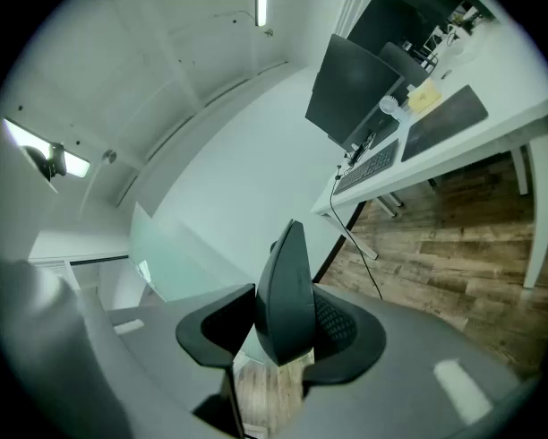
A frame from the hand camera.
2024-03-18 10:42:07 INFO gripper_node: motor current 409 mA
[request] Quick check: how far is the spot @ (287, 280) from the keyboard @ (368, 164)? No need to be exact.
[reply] 2ft
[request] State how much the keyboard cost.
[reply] The photo doesn't show what the keyboard cost, so I can't tell.
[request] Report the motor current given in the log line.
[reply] 409 mA
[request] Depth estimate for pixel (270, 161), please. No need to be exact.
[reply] 6ft, roughly.
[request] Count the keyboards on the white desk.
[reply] There is one keyboard on the white desk.
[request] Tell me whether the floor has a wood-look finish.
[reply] Yes, the floor has a wood-look finish.
